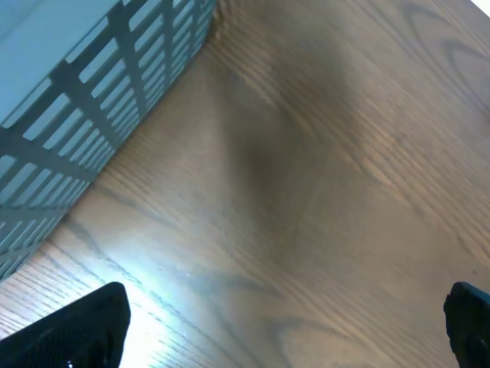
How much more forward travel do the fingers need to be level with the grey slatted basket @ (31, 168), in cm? 9.8 cm
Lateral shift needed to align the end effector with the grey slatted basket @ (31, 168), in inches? 5.6 in to the left
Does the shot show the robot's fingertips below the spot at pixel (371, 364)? no
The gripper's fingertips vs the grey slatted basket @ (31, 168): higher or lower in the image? lower
